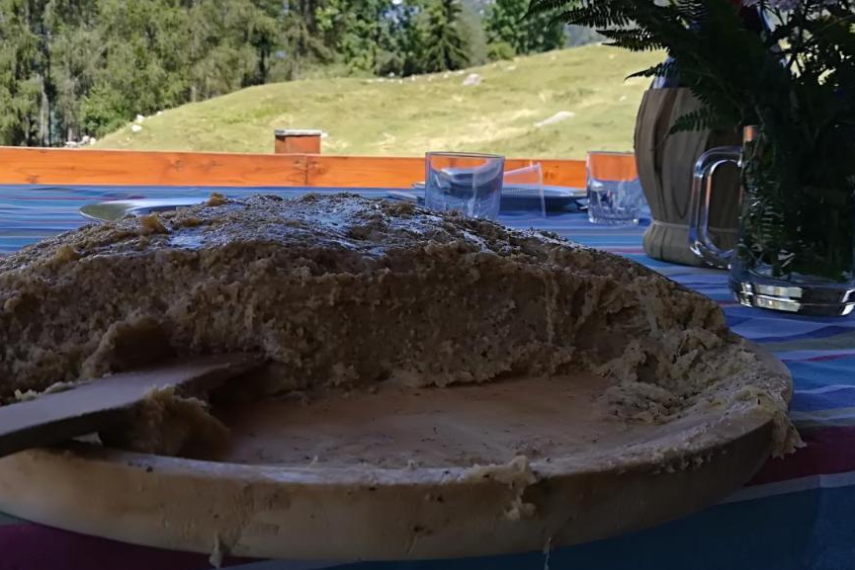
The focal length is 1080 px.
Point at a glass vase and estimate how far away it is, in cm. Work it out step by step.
Location: (790, 220)
Edge pixels: (788, 135), (793, 310)
Apparent size = √((793 - 788)² + (310 - 135)²) = 175 px
Real size ≈ 13.6 cm
Distance from the camera = focal length · real size / apparent size = 1080 · 13.6 / 175 = 83.9 cm
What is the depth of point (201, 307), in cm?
59.6
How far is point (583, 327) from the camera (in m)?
0.674
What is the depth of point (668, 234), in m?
1.098
